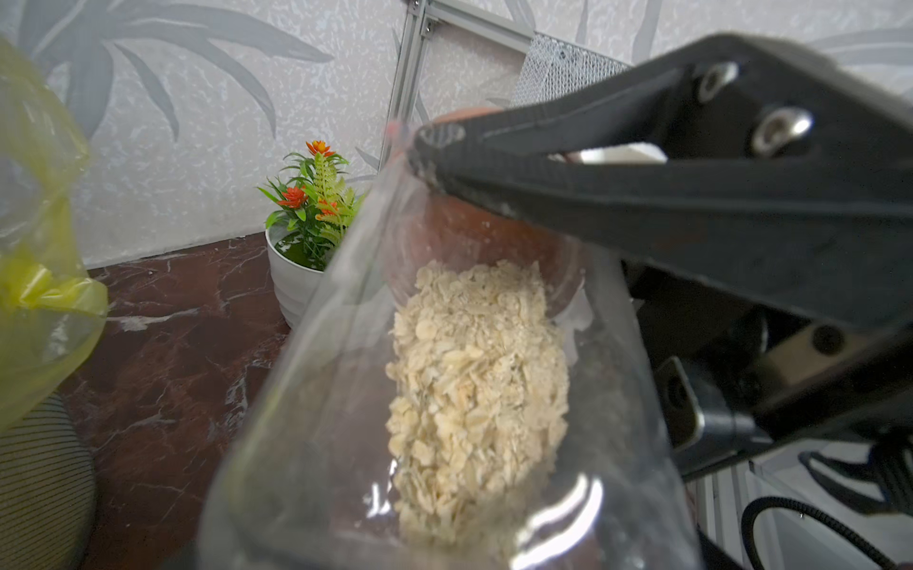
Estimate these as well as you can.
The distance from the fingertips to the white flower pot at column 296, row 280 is 11.4 inches.
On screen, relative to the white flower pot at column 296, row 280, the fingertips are lower.
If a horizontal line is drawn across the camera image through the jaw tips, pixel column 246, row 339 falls above it.
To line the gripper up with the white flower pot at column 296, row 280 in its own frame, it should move 6.4 inches to the left and 2.3 inches down.
